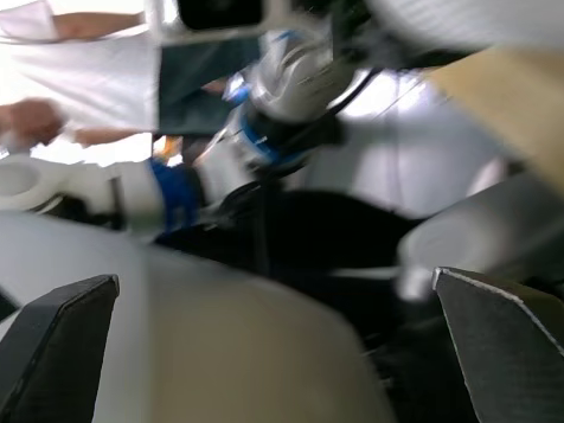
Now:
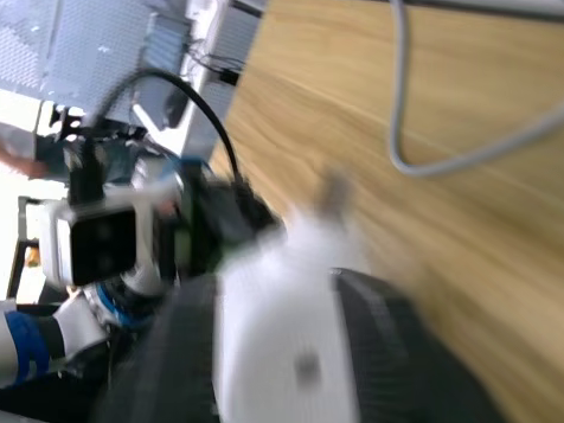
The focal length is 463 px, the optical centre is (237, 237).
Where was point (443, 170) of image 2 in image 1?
out of view
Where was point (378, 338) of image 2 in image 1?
on the gripper
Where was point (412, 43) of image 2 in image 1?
out of view
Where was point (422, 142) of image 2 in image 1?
out of view
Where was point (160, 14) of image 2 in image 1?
out of view
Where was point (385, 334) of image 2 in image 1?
on the gripper
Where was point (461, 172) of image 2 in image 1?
out of view
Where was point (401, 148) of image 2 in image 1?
out of view
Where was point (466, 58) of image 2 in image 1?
out of view
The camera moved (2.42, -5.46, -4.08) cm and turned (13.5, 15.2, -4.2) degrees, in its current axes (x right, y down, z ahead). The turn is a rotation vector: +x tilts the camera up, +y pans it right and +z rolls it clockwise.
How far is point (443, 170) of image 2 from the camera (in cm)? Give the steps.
Same point in image 1: out of view, so can't triangulate
Depth ≈ 32.9 cm
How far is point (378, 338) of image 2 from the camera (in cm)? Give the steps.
Same point in image 1: it moves with the camera, so can't triangulate
Depth ≈ 8.1 cm
